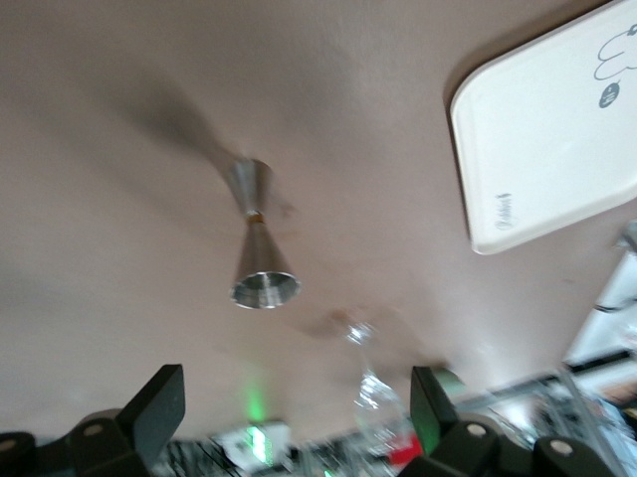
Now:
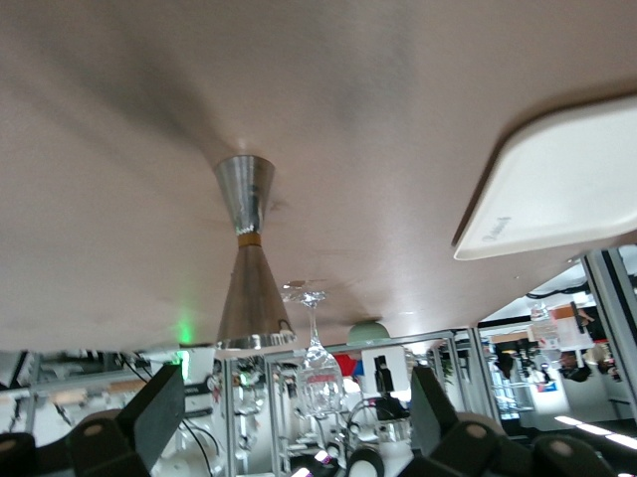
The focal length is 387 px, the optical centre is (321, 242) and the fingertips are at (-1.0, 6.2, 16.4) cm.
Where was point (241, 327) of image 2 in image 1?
[248, 268]
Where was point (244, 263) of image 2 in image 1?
[251, 233]
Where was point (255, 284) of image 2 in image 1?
[261, 244]
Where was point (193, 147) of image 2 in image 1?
[203, 157]
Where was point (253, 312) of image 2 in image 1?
[256, 258]
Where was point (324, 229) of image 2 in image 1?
[338, 235]
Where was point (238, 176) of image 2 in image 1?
[243, 177]
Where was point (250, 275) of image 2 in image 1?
[256, 239]
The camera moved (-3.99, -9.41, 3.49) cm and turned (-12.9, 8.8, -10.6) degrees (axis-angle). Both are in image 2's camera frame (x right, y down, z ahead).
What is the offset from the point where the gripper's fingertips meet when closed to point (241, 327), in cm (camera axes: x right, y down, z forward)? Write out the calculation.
Match in image 1: (248, 268)
Lens distortion: small
With the camera's turn undone = (248, 268) rotated by (12.9, -8.8, 10.6) degrees = (187, 159)
Parallax in y = 159 - 327 = -168 px
Pixels from centre = 159 - 242 = -83 px
Depth = (focal length × move down - pixels from centre × move ahead) / parallax = (387 × (-9.41) - (-83) × 3.49) / (-168) = (-3641.67 - (-289.67)) / (-168) = -3352 / (-168) = 20.0 cm
Right of the camera = (x - centre x) × depth / focal length = (241 - 321) × 20.0 / 387 = -4.1 cm
Down from the camera = (y - centre y) × depth / focal length = (327 - 242) × 20.0 / 387 = 4.4 cm
From the fingertips = (right, down, depth) - fingertips = (-4.1, 4.4, 20.0) - (-1.0, 6.2, 16.4) = (-3.1, -1.8, 3.6) cm
If I closed now, would that point be between the fingertips? no
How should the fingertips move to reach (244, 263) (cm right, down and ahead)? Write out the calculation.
Match in image 1: (251, 233)
Lens distortion: small
With the camera's turn undone = (251, 233) rotated by (12.9, -8.8, 10.6) degrees = (195, 122)
Parallax in y = 122 - 263 = -141 px
Pixels from centre = 122 - 242 = -120 px
Depth = (focal length × move down - pixels from centre × move ahead) / parallax = (387 × (-9.41) - (-120) × 3.49) / (-141) = (-3641.67 - (-418.8)) / (-141) = -3222.87 / (-141) = 22.9 cm
Right of the camera = (x - centre x) × depth / focal length = (244 - 321) × 22.9 / 387 = -4.6 cm
Down from the camera = (y - centre y) × depth / focal length = (263 - 242) × 22.9 / 387 = 1.2 cm
From the fingertips = (right, down, depth) - fingertips = (-4.6, 1.2, 22.9) - (-1.0, 6.2, 16.4) = (-3.6, -5.0, 6.5) cm
If I closed now, would that point be between the fingertips? no
